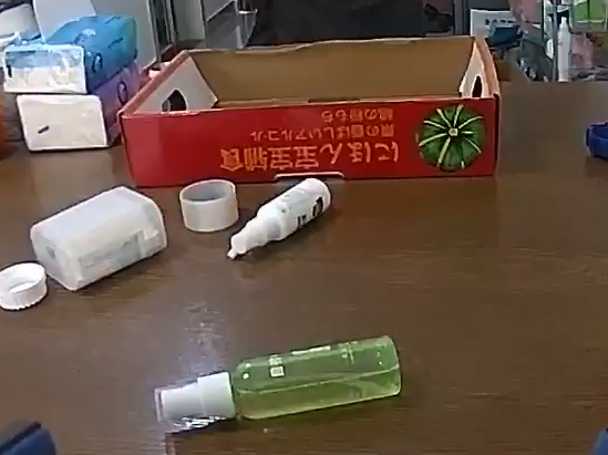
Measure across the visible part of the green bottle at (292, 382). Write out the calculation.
Actual span ≈ 13.1 cm
Edges: (156, 407), (397, 364)
Span in the image = √((397 - 156)² + (407 - 364)²) = 245 px
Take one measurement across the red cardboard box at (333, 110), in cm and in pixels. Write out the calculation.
Actual span ≈ 32.7 cm
Edges: (122, 117), (498, 105)
Span in the image = √((498 - 122)² + (117 - 105)²) = 376 px
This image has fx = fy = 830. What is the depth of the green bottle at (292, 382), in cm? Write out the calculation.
Depth = focal length × actual span / span in the image = 830 × 13.1 / 245 = 44.4 cm
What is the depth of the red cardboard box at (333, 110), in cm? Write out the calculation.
Depth = focal length × actual span / span in the image = 830 × 32.7 / 376 = 72.2 cm
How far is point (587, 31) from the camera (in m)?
2.187
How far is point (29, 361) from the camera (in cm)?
50.6
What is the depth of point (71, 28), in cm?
84.0
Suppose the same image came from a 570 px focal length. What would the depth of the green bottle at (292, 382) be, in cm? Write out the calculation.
Depth = focal length × actual span / span in the image = 570 × 13.1 / 245 = 30.5 cm
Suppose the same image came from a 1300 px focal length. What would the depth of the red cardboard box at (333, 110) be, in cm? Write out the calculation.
Depth = focal length × actual span / span in the image = 1300 × 32.7 / 376 = 113.1 cm
